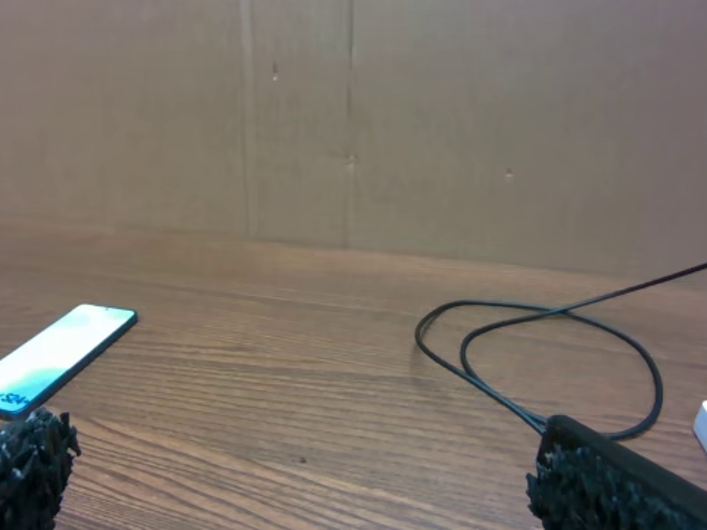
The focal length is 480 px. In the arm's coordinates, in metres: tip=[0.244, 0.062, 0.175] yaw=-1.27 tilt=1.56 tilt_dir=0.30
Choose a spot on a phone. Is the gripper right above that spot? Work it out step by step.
Phone: at (21, 382)
Spot straight below the gripper: below the image
Gap right in the image ≈ -0.248 m
Gap up in the image ≈ 0.243 m
Image right, in the arm's axes = (cos(yaw), sin(yaw)) = (cos(-1.27), sin(-1.27)) = (0.296, -0.955)
Image up, in the arm's axes = (-sin(yaw), cos(yaw)) = (0.955, 0.296)
Move = gap right × image right + gap up × image up = -0.248 × (0.296, -0.955) + 0.243 × (0.955, 0.296) = (0.159, 0.309) m
New position = tip + move = (0.244, 0.062) + (0.159, 0.309) = (0.403, 0.371) m
Distance to move = √(0.159² + 0.309²) = 0.348 m
Lined up (within 0.02 m)? 0.348 ≥ 0.02, so no
